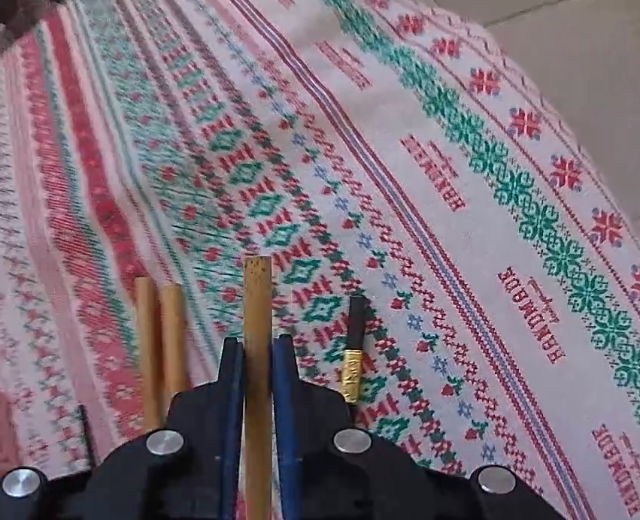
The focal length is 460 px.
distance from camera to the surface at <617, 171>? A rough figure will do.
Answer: Looking through the camera, the surface at <617, 171> is about 415 millimetres away.
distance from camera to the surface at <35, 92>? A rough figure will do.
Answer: Looking through the camera, the surface at <35, 92> is about 257 millimetres away.
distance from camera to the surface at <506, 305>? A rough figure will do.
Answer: Looking through the camera, the surface at <506, 305> is about 162 millimetres away.
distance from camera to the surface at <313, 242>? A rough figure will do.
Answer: Looking through the camera, the surface at <313, 242> is about 187 millimetres away.
